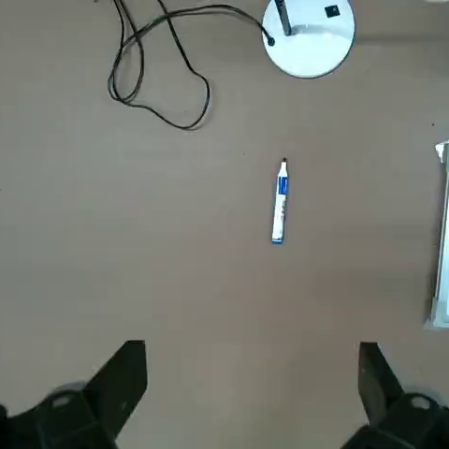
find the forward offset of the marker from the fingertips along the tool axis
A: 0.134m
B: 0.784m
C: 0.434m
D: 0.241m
C: 0.434m
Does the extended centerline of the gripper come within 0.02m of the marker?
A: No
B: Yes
A: No
